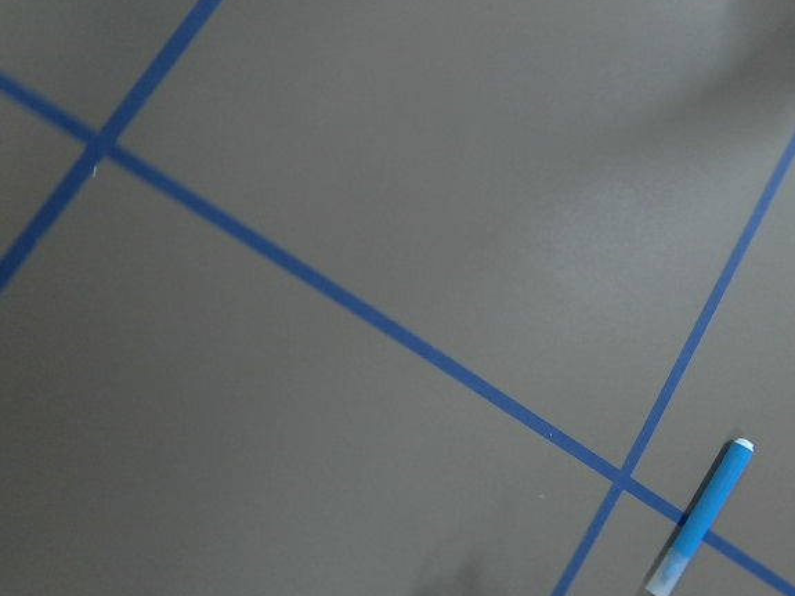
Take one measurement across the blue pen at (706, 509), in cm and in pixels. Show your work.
True size ≈ 13.3 cm
Edges: (655, 595), (747, 440)
Apparent size = sqrt((747 - 655)^2 + (595 - 440)^2) = 180 px
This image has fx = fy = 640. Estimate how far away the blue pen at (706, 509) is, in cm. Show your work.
Distance from the camera = focal length * true size / apparent size = 640 * 13.3 / 180 = 47.3 cm
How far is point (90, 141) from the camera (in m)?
0.36
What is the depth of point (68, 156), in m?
0.36
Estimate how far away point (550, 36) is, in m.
0.45
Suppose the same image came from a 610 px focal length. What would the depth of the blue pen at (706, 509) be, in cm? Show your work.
Distance from the camera = focal length * true size / apparent size = 610 * 13.3 / 180 = 45.1 cm
